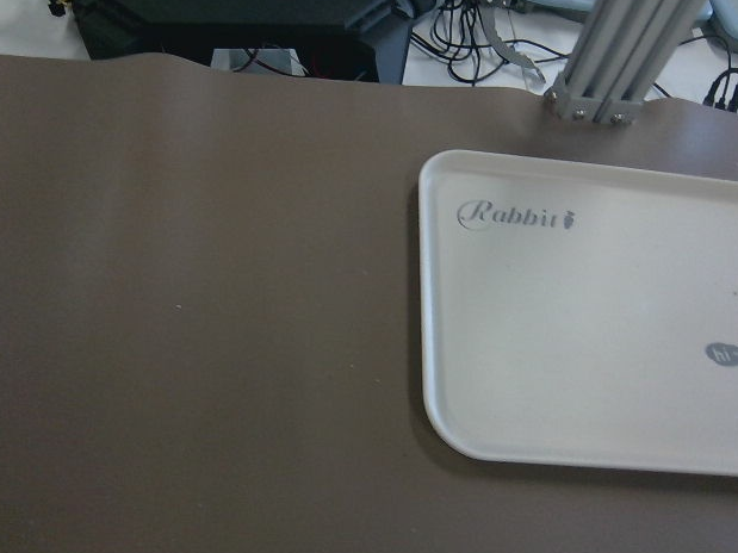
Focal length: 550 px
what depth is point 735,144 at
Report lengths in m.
Approximately 0.467 meters.
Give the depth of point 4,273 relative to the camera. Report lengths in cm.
About 33.3 centimeters from the camera.
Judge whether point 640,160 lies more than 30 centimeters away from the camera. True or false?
True.
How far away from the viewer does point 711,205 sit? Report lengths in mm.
Somewhere near 426 millimeters.
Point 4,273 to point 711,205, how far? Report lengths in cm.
I get 49.5 centimeters.
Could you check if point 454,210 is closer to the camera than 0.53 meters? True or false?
True.
